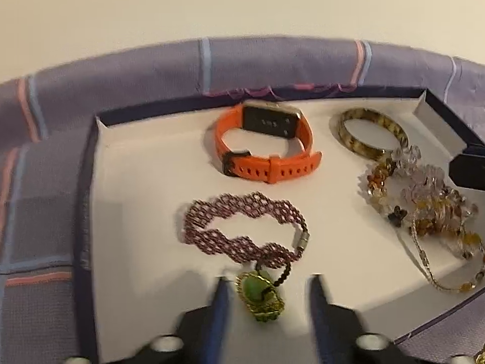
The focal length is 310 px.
How wide should I open the fingers to get around the green stone pendant at 267,305 (cm)? Return JSON. -> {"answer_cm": 1.6}
Longest side of the green stone pendant at 267,305 — how long (cm)? Return JSON. -> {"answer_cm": 2.5}
Which is closer to the camera if you compare the green stone pendant at 267,305 and the orange watch at 275,119? Return JSON. -> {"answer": "green stone pendant"}
